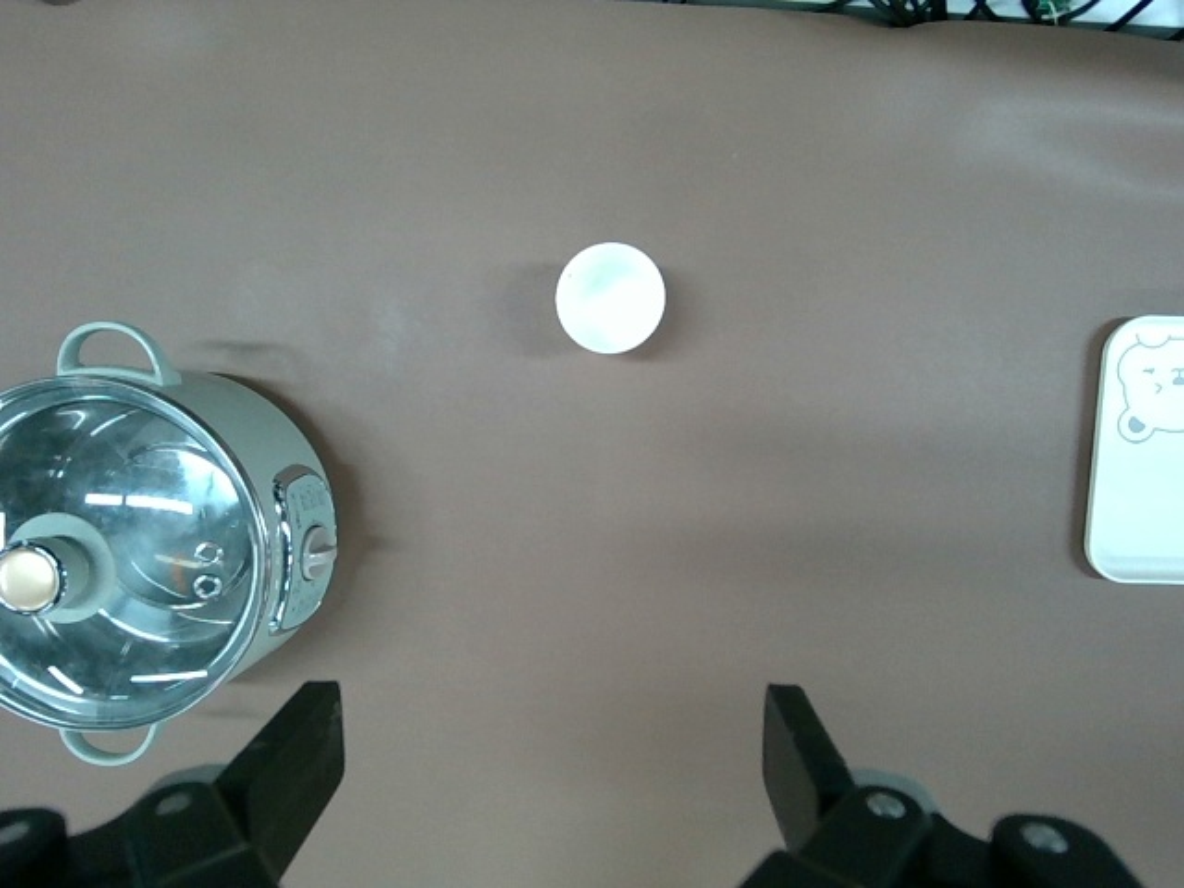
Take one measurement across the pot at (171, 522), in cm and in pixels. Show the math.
Actual size ~ 24.7 cm
Opposite edges: (168, 361), (168, 718)
Size in the image = 718 - 361 = 357 px
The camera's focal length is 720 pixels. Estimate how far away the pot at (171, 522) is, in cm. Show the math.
Distance = focal length * actual size / size in the image = 720 * 24.7 / 357 = 49.8 cm
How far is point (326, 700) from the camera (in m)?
0.144
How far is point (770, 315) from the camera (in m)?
0.588
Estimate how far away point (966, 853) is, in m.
0.100
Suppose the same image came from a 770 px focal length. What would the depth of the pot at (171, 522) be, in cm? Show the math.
Distance = focal length * actual size / size in the image = 770 * 24.7 / 357 = 53.3 cm
